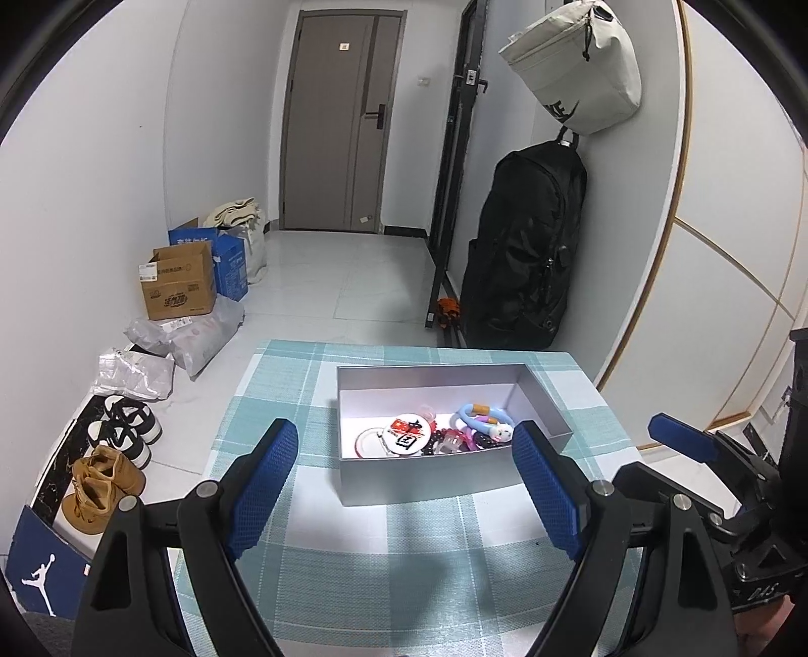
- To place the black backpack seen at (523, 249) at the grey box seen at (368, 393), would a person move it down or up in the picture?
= down
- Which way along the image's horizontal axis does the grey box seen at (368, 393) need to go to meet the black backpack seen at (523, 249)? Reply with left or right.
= right
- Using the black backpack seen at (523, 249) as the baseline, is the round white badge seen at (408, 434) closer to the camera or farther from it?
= closer
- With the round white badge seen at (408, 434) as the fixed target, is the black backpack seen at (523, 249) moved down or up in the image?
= down
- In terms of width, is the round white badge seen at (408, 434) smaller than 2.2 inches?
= Yes
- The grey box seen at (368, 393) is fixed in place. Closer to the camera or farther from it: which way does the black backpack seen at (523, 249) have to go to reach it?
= closer
